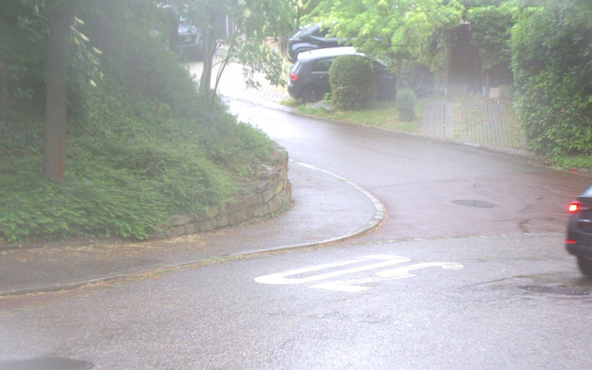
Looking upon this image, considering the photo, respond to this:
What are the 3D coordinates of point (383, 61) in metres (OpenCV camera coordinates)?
(2.38, -3.33, 37.15)

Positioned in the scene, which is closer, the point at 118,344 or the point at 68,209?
the point at 118,344

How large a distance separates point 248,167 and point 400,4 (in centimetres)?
1524

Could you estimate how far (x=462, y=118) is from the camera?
120 ft

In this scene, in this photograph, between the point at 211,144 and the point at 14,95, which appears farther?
the point at 211,144

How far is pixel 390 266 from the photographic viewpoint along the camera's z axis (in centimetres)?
1719

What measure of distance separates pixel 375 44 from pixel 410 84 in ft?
8.35

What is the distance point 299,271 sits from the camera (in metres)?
16.1

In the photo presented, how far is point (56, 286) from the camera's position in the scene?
13.8 metres

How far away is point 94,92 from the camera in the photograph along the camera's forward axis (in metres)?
21.3

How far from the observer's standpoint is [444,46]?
4094 centimetres

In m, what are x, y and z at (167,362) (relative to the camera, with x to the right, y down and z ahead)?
(-0.89, 1.23, 9.56)

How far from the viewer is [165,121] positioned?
73.6ft

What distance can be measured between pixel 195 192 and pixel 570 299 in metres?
6.46

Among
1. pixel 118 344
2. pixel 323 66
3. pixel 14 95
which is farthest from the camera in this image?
pixel 323 66

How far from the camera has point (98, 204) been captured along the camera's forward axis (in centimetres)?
1741

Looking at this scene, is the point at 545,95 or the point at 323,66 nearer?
the point at 545,95

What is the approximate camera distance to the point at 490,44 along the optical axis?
38827mm

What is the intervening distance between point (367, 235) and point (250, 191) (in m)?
2.08

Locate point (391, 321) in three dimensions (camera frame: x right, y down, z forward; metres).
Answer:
(0.85, 1.22, 12.27)

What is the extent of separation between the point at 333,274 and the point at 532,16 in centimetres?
2057

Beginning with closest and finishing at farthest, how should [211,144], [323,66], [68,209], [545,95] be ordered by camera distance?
1. [68,209]
2. [211,144]
3. [545,95]
4. [323,66]

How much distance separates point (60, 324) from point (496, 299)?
519 centimetres
